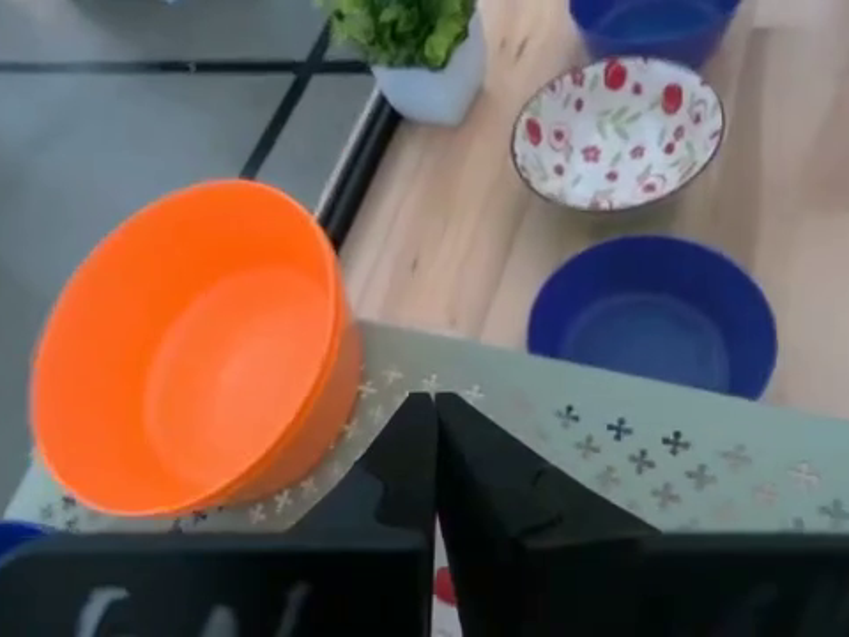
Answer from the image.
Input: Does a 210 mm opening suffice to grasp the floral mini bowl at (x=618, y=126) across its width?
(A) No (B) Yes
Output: B
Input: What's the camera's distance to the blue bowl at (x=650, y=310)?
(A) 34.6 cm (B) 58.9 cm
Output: A
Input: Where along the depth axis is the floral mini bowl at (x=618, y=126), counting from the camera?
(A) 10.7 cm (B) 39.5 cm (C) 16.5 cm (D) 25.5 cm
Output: B
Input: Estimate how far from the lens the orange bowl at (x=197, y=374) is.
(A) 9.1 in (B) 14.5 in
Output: A
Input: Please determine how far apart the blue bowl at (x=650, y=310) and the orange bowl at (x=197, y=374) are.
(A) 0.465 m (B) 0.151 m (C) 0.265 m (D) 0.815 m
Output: C
